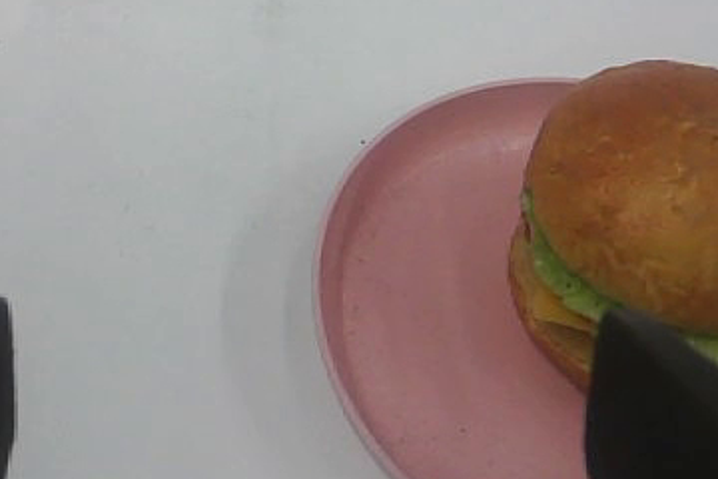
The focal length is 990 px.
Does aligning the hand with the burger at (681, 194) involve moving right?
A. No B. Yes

B. Yes

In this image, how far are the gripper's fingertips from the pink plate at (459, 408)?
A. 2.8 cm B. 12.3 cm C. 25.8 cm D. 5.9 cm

C. 25.8 cm

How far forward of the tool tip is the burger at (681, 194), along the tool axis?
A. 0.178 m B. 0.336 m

A. 0.178 m

